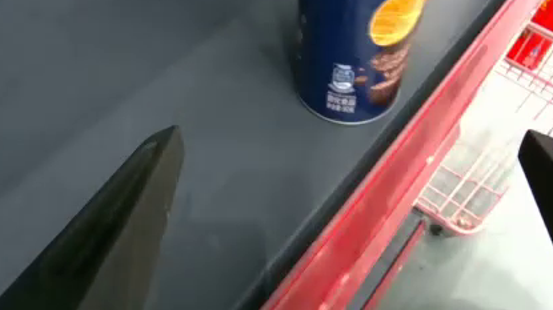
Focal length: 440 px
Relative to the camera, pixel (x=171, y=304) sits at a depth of 21.1 cm.
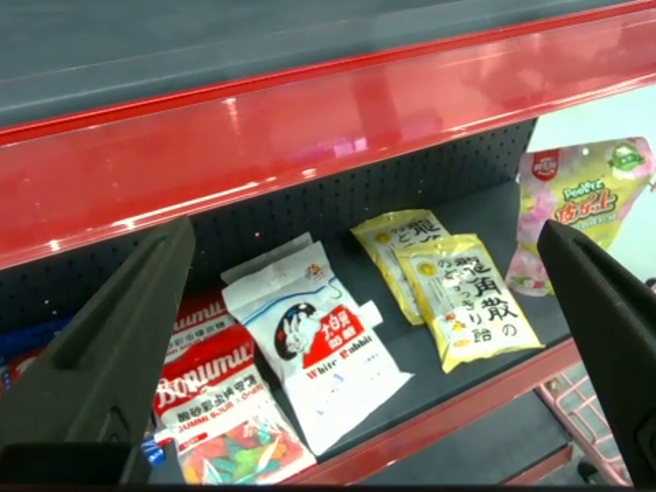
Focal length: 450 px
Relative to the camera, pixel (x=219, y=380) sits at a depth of 48.2 cm.
